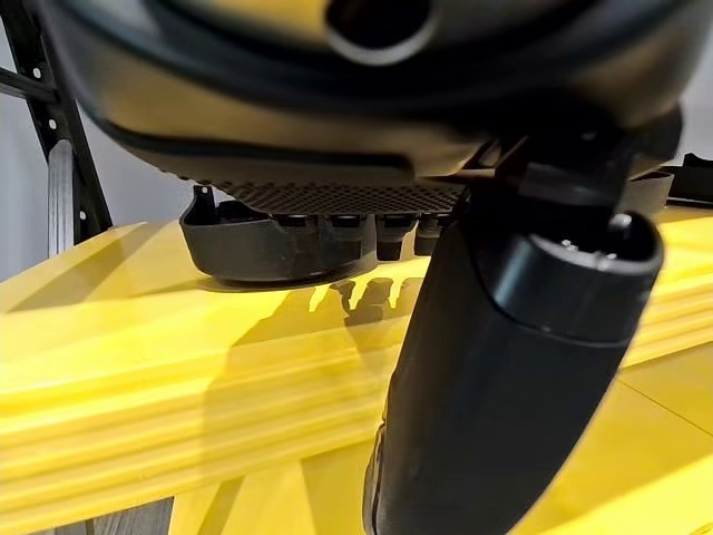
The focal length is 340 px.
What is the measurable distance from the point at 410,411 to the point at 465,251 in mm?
39

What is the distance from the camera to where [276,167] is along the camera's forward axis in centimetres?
6.1

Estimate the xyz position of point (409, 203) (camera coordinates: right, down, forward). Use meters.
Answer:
(0.010, -0.020, 0.083)

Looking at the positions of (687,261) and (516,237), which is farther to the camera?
(687,261)

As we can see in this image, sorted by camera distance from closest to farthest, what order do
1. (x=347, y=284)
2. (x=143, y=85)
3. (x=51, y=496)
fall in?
(x=143, y=85), (x=51, y=496), (x=347, y=284)

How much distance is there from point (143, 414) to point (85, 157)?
21.66 inches

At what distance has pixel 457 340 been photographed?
2.49 inches

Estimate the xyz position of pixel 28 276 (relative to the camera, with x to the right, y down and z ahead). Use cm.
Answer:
(-24.3, -0.7, 23.9)

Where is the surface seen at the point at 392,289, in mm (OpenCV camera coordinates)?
(12, 2, 190)

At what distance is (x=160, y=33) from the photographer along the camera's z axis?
1.55 inches

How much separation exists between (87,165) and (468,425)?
0.644 m

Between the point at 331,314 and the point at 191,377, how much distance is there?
0.062 m

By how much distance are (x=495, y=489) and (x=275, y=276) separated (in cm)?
15.9

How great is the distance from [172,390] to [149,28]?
0.125 meters

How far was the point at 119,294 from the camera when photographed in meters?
0.201

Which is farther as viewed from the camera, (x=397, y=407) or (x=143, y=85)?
(x=397, y=407)

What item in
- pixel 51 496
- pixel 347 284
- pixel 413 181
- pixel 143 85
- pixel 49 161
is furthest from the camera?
pixel 49 161

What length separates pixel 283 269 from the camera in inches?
7.88

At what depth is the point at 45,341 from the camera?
15.1cm

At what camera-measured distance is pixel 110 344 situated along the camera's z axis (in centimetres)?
14.5

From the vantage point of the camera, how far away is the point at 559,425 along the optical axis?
6.4 cm

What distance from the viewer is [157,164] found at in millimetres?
60

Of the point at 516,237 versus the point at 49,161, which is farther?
the point at 49,161
